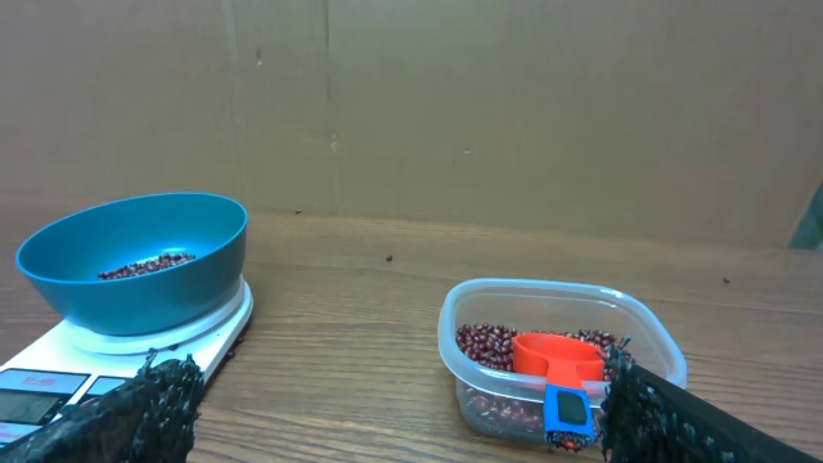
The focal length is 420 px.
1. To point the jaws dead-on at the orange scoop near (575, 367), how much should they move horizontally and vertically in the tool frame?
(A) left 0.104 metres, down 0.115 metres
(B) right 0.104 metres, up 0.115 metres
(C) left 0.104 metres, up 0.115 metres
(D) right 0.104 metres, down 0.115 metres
D
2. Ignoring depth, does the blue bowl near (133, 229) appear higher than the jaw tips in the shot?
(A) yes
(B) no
A
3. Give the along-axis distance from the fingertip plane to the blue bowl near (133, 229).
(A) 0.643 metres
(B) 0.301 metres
B
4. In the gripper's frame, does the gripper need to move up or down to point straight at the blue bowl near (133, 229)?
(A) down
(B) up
A
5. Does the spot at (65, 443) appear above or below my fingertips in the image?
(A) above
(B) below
B
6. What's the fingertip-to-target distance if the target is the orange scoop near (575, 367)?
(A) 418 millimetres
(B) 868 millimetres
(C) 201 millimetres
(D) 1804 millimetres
C
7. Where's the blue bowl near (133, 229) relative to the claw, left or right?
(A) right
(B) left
B
